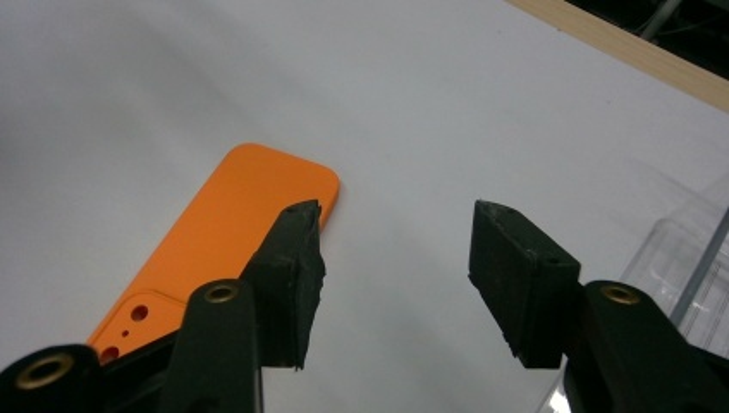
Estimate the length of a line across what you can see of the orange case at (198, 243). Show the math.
True span ≈ 12.5 cm
Edges: (118, 300), (312, 163)
Apparent span = sqrt((312 - 118)^2 + (300 - 163)^2) = 237 px
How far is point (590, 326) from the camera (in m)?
0.064
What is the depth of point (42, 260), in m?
0.198
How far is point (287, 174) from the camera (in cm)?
22.6
